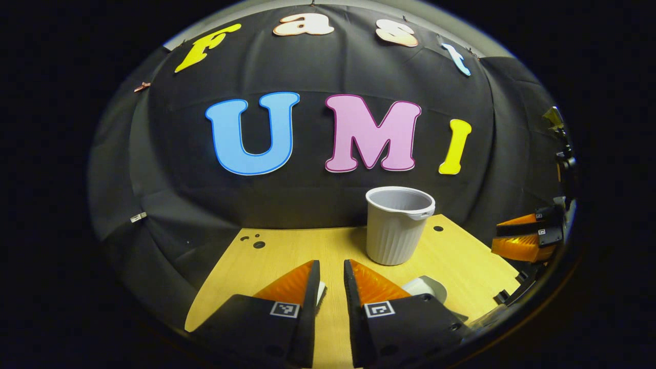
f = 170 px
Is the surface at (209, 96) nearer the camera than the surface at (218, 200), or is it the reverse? surface at (209, 96)
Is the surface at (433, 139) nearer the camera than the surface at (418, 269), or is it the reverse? surface at (418, 269)
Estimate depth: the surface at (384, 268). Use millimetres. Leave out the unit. 470
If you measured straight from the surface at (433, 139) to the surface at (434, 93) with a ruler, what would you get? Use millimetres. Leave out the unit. 217
